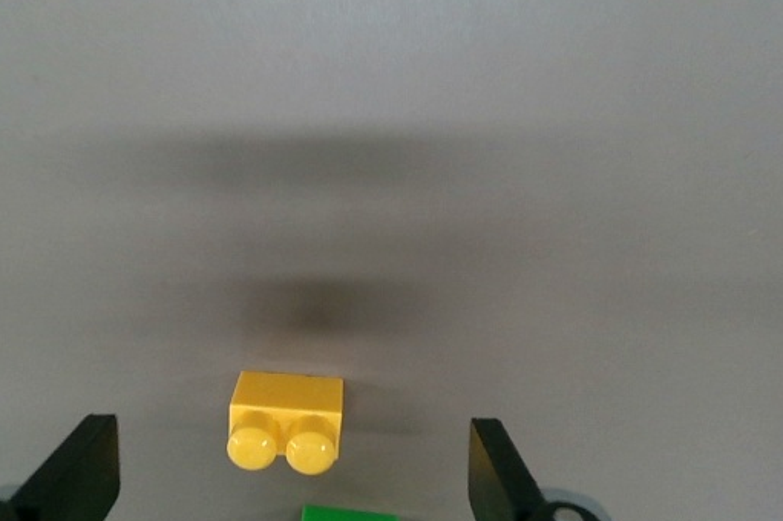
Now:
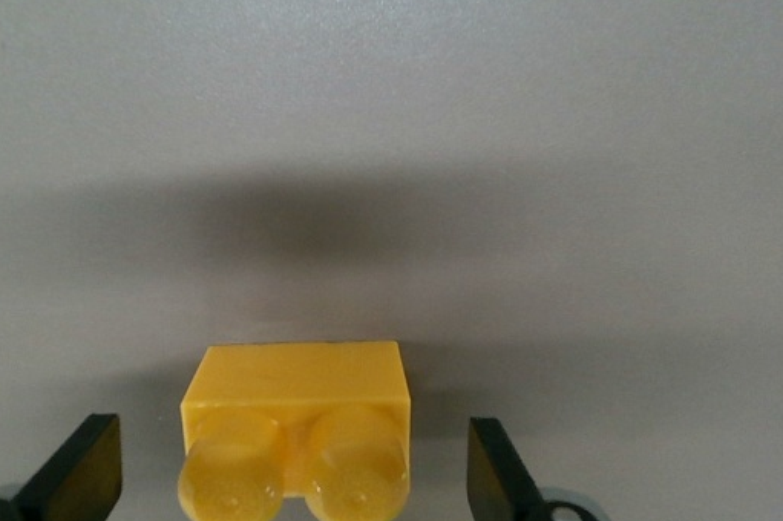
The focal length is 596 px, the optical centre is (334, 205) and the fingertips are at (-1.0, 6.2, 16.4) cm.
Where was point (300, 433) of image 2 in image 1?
[287, 427]
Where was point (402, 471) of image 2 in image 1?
[332, 448]
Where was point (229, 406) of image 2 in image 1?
[252, 408]
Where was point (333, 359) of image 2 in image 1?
[307, 386]
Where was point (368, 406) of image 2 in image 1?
[321, 415]
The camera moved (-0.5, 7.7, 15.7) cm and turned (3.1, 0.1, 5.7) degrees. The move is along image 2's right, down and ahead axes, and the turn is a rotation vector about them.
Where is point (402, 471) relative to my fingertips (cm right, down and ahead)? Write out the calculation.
In image 1: (332, 448)
Lens distortion: small
Corrected for the turn = (332, 448) rotated by (-3.1, -0.1, -5.7) degrees = (357, 485)
Disparity in x = 357 − 402 = -45 px
Pixels from centre = 357 − 334 = 23 px
Depth = (focal length × move right − pixels from centre × move ahead) ÷ disparity = (596 × (-0.5) − 23 × 15.7) ÷ (-45) = (-298 − 361.1) ÷ (-45) = -659.1 ÷ (-45) = 14.6 cm
Right of the camera = (x − centre x) × depth ÷ focal length = (402 − 334) × 14.6 ÷ 596 = 1.7 cm
Down from the camera = (y − centre y) × depth ÷ focal length = (471 − 205) × 14.6 ÷ 596 = 6.5 cm
Offset = (right, down, depth) − fingertips = (1.7, 6.5, 14.6) − (-1.0, 6.2, 16.4) = (2.7, 0.3, -1.8) cm
Would the fingertips close on that exact spot? maybe
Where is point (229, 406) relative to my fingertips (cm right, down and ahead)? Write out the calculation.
In image 1: (252, 408)
Lens distortion: small
Corrected for the turn = (252, 408) rotated by (-3.1, -0.1, -5.7) degrees = (272, 452)
Disparity in y = 452 − 406 = 46 px
Pixels from centre = 452 − 205 = 247 px
Depth = (focal length × move down − pixels from centre × move ahead) ÷ disparity = (596 × 7.7 − 247 × 15.7) ÷ 46 = (4589.2 − 3877.9) ÷ 46 = 711.3 ÷ 46 = 15.5 cm
Right of the camera = (x − centre x) × depth ÷ focal length = (229 − 334) × 15.5 ÷ 596 = -2.7 cm
Down from the camera = (y − centre y) × depth ÷ focal length = (406 − 205) × 15.5 ÷ 596 = 5.2 cm
Offset = (right, down, depth) − fingertips = (-2.7, 5.2, 15.5) − (-1.0, 6.2, 16.4) = (-1.7, -1.0, -0.9) cm
Would the fingertips close on that exact spot? maybe
